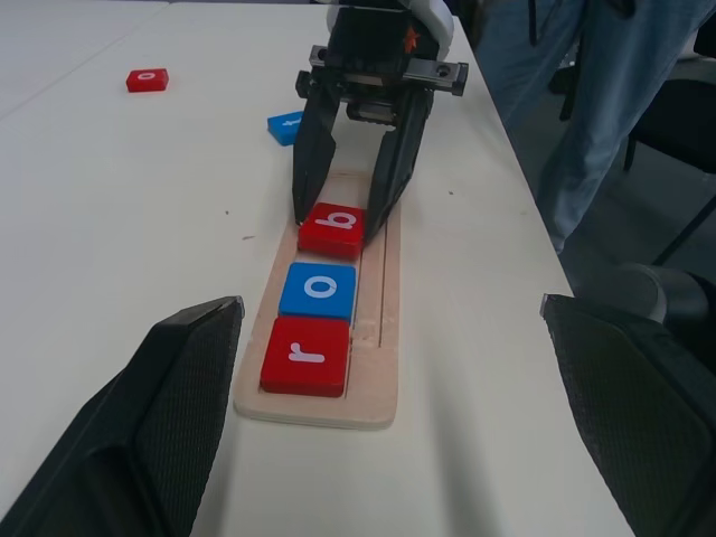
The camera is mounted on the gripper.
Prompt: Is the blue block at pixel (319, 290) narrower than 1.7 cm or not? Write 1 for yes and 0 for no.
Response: 0

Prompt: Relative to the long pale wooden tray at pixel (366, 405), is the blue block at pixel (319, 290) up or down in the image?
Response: up

